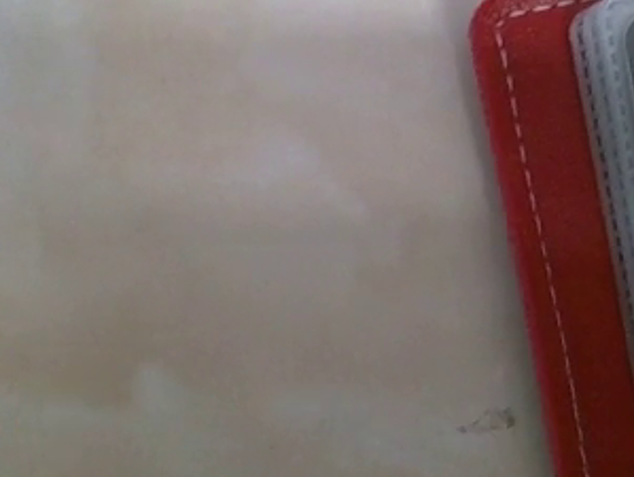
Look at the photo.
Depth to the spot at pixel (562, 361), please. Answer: 104 mm
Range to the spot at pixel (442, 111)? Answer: 106 mm
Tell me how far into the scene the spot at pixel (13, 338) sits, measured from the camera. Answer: 110 mm
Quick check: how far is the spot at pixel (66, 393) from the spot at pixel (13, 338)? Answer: 10 mm
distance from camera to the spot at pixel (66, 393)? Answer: 111 mm
